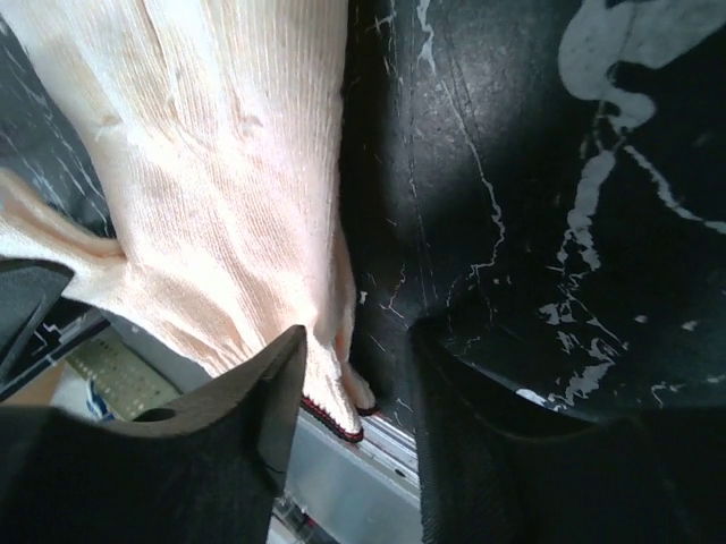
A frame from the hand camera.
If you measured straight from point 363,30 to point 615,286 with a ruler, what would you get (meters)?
around 0.072 m

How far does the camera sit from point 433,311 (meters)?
around 0.135 m

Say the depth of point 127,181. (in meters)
around 0.153 m

